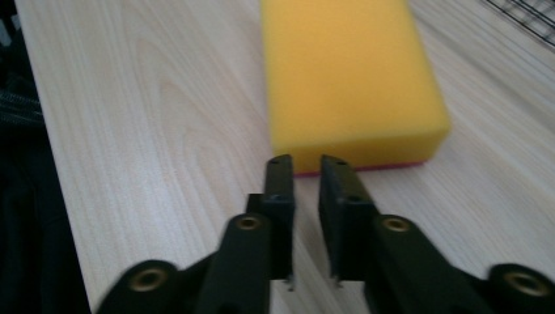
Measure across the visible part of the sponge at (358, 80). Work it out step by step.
Physical size ≈ 6.9 cm
Edges: (268, 88), (432, 75)
Size in pixels = √((432 - 268)² + (88 - 75)²) = 165 px
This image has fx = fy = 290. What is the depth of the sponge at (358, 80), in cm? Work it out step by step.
Depth = focal length × physical size / size in pixels = 290 × 6.9 / 165 = 12.1 cm
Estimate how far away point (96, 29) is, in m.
0.19
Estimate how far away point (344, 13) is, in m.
0.14
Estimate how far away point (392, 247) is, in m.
0.06
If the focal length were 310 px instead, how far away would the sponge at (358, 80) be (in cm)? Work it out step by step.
Depth = focal length × physical size / size in pixels = 310 × 6.9 / 165 = 13.0 cm
